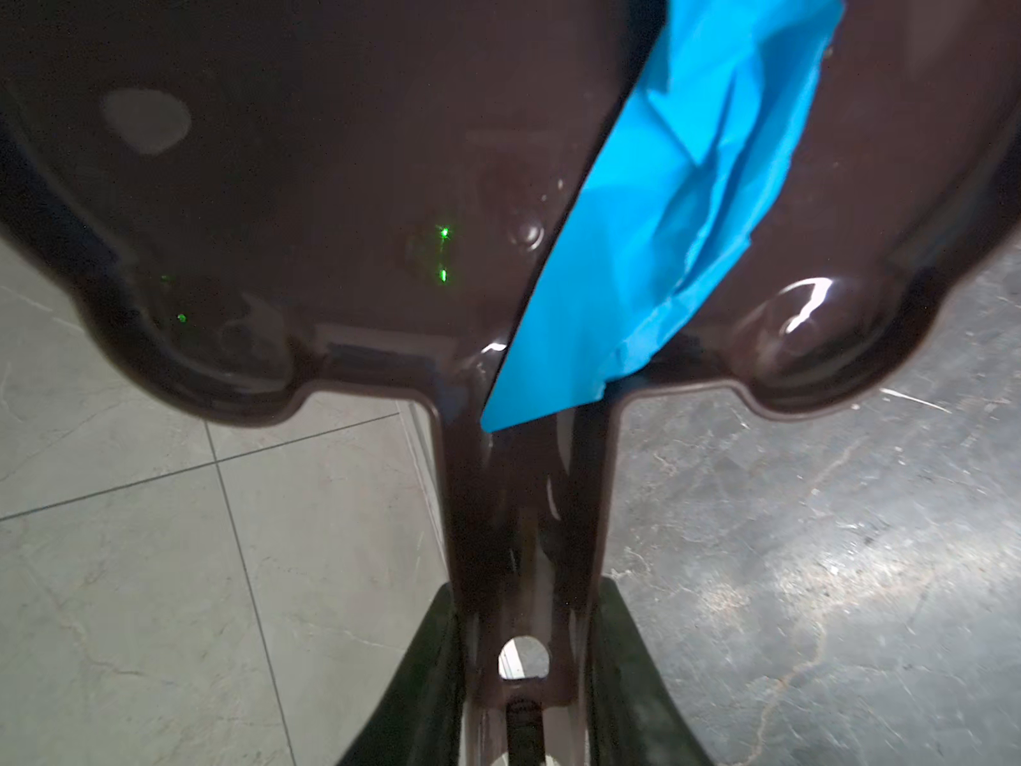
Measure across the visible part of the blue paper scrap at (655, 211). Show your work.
Physical size: about 2.4 cm
Edge pixels: (586, 178), (742, 253)
Apparent size = sqrt((742 - 586)^2 + (253 - 178)^2) = 173 px
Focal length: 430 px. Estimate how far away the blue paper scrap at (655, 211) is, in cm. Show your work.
Depth = focal length * physical size / apparent size = 430 * 2.4 / 173 = 6.0 cm
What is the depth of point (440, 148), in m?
0.06
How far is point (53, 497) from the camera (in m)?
0.24
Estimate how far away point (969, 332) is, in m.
0.30
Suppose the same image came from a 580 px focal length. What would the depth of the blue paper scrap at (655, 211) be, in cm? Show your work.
Depth = focal length * physical size / apparent size = 580 * 2.4 / 173 = 8.0 cm
